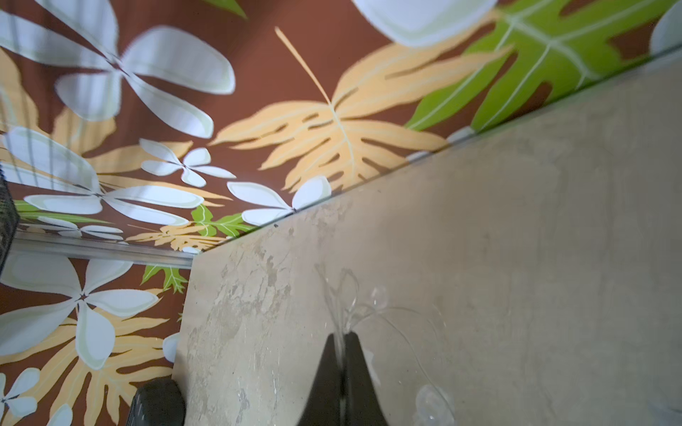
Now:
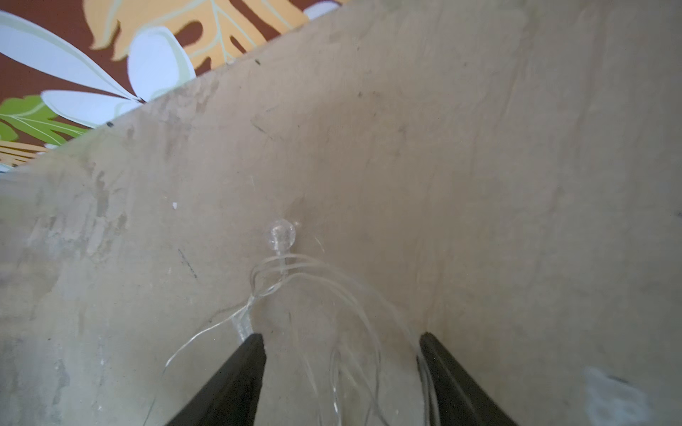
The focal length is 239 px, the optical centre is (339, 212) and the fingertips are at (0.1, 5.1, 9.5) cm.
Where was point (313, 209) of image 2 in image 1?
[430, 286]
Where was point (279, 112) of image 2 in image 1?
[398, 222]
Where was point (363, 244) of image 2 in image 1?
[469, 311]
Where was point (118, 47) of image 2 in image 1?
[294, 187]
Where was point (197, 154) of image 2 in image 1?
[341, 247]
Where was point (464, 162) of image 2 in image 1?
[533, 258]
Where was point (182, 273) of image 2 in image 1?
[335, 327]
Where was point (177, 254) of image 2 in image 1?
[330, 313]
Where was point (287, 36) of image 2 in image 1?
[397, 174]
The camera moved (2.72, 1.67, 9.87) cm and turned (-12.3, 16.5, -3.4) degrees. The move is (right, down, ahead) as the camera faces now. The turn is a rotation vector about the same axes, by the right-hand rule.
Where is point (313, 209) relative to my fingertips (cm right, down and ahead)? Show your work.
In image 1: (430, 286)
Lens distortion: small
Corrected for the turn = (430, 286) rotated by (12.3, -16.5, 3.4) degrees = (352, 232)
Shift in x = 352 - 313 = 39 px
Pixels from centre = 352 - 339 = 13 px
Depth = (focal length × move right - pixels from centre × move ahead) / shift = (239 × 2.72 - 13 × 9.87) / 39 = (650.08 - 128.31) / 39 = 521.77 / 39 = 13.4 cm
Right of the camera = (x - centre x) × depth / focal length = (313 - 339) × 13.4 / 239 = -1.5 cm
Down from the camera = (y - centre y) × depth / focal length = (209 - 212) × 13.4 / 239 = -0.2 cm
Offset = (right, down, depth) - fingertips = (-1.5, -0.2, 13.4) - (0.1, 5.1, 9.5) = (-1.6, -5.3, 3.9) cm
Between the fingers? no
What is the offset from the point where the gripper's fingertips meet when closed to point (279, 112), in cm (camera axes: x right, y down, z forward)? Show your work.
In image 1: (398, 222)
Lens distortion: small, but non-square pixels can throw off triangulation
Estimated depth ≈ 15.4 cm
Right of the camera ≈ -3.9 cm
Down from the camera ≈ -6.0 cm
Offset = (right, down, depth) - fingertips = (-3.9, -6.0, 15.4) - (0.1, 5.1, 9.5) = (-4.0, -11.1, 5.9) cm
Between the fingers? no
